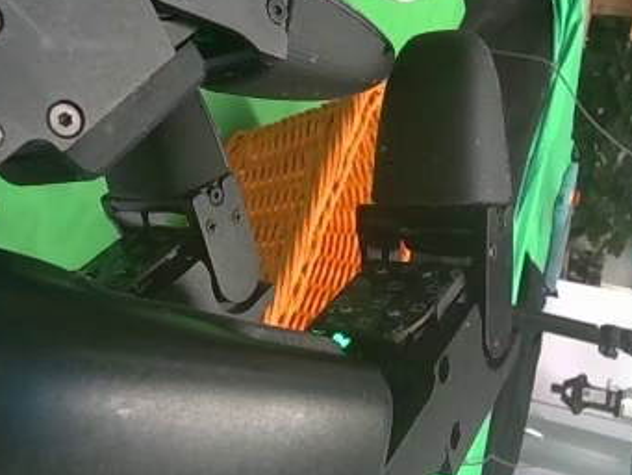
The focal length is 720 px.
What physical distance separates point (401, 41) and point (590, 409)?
1.049 m

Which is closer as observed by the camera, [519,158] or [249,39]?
[249,39]

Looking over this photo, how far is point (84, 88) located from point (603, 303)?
6.544ft

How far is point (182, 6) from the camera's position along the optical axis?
11.4cm

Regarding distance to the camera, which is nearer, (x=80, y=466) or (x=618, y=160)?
(x=80, y=466)

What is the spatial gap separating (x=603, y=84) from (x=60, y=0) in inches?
171.10

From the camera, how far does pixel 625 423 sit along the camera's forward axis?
1435 mm

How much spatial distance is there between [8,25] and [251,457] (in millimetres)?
62

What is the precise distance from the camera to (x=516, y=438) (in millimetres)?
1288

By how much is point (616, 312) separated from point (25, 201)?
186.2cm

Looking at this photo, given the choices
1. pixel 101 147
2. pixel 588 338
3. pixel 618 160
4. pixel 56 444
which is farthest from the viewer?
pixel 618 160

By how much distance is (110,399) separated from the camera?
0.253 feet

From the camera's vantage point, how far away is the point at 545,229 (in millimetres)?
1467

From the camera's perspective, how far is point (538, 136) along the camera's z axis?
1.086 metres

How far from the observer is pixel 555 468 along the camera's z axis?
1.592 m

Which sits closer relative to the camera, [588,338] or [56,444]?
[56,444]

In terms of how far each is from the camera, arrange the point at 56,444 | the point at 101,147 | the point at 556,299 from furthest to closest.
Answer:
the point at 556,299, the point at 101,147, the point at 56,444

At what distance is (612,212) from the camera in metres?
3.878

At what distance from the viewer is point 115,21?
0.347ft

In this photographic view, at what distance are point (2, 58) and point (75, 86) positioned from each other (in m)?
0.010

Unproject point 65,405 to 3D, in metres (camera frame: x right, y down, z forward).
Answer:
(-0.024, 0.016, 0.074)

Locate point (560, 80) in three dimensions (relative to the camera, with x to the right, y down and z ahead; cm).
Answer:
(41.8, -26.8, 118.6)

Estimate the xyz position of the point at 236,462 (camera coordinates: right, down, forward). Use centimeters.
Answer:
(-0.9, 2.6, 8.7)
